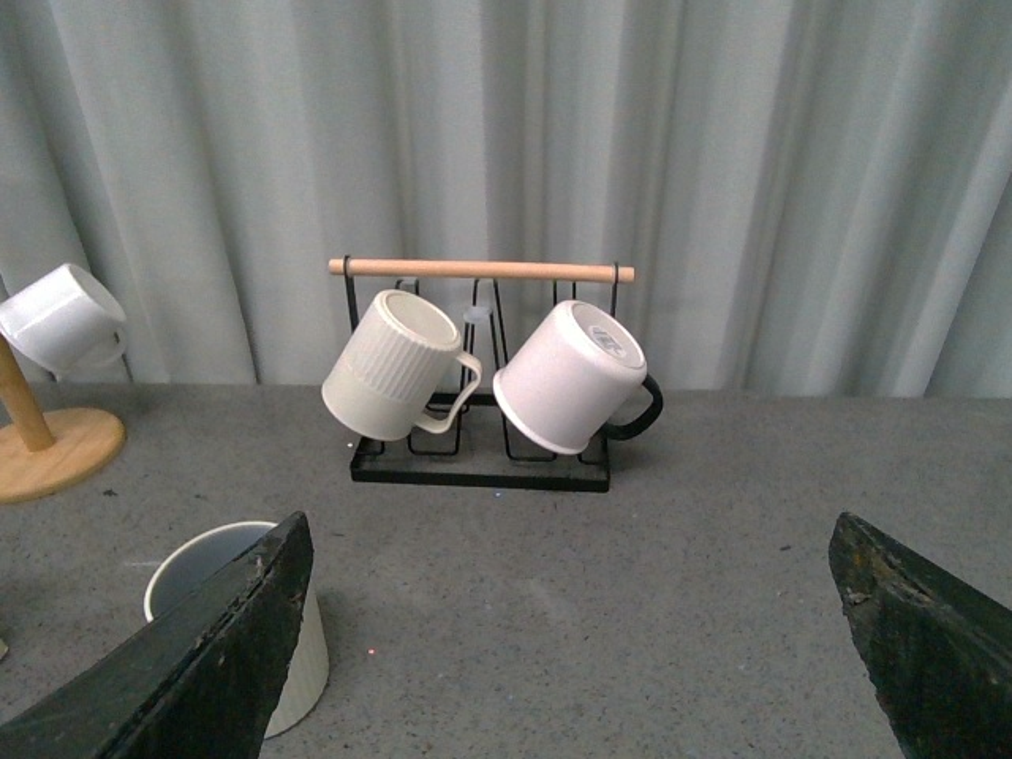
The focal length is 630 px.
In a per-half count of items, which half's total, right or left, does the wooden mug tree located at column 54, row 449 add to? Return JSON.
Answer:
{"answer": "left"}
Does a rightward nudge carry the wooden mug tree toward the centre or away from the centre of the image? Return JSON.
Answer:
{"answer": "toward the centre"}
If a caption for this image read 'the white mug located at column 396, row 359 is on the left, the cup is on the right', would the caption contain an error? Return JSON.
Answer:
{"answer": "no"}
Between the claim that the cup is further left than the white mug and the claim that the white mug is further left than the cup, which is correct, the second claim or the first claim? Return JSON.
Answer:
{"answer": "the second claim"}
